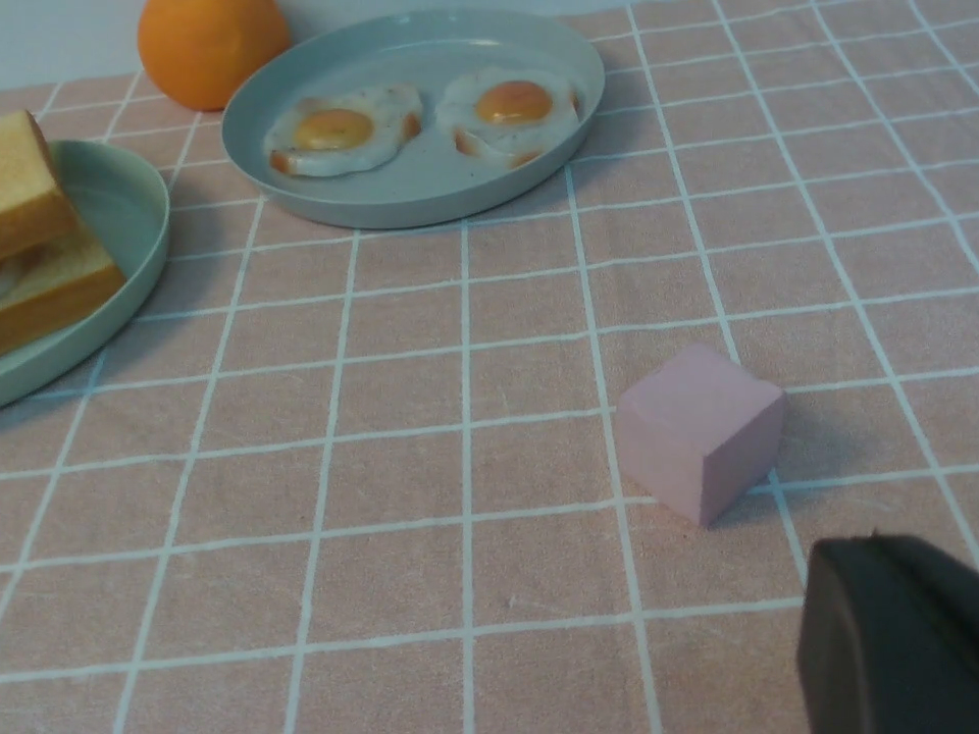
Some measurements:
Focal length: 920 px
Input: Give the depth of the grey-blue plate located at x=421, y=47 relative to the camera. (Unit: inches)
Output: That's 20.8in.
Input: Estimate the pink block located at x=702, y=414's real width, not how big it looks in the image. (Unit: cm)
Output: Around 5.1cm, I'd say.
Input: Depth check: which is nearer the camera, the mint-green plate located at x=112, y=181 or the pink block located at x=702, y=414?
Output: The pink block is closer to the camera.
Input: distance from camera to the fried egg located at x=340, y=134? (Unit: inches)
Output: Roughly 18.1in.
